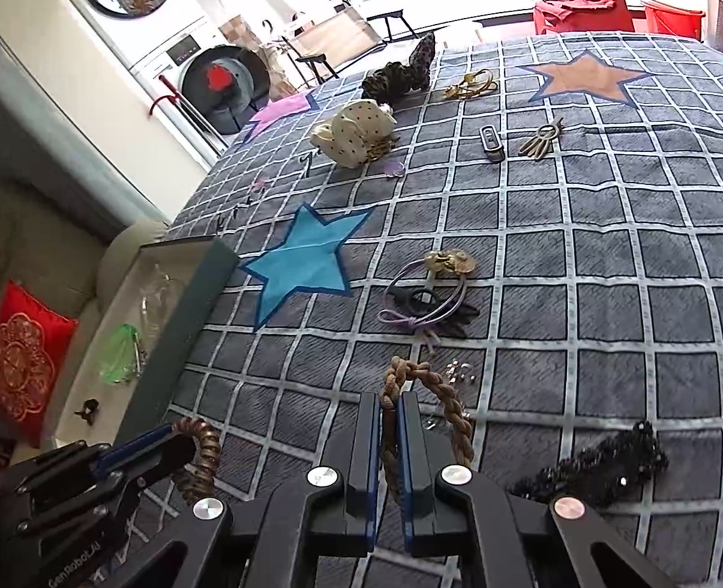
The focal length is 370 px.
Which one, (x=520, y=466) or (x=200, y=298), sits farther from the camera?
(x=200, y=298)

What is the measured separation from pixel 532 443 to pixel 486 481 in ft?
0.299

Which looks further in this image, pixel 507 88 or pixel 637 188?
pixel 507 88

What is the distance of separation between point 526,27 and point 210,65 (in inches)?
62.57

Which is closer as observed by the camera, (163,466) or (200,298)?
(163,466)

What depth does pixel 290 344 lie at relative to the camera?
24.8 cm

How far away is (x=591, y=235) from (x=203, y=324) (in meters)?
0.312

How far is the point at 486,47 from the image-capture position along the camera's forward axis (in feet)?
1.331

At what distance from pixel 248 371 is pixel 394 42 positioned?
1.808m

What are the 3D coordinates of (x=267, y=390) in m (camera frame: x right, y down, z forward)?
(-0.064, 0.064, 0.237)

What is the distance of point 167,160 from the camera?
44.45 inches

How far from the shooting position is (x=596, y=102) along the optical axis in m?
0.251

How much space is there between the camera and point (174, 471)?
158mm

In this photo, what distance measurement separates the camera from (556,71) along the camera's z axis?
0.997ft

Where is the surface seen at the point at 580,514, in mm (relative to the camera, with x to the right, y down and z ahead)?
(45, 46, 57)

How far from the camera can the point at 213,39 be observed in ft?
4.886

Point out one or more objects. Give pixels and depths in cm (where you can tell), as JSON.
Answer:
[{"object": "tan braided band", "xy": [441, 388]}, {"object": "dark clip", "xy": [489, 142], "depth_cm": 27.5}]

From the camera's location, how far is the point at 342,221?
29.9cm
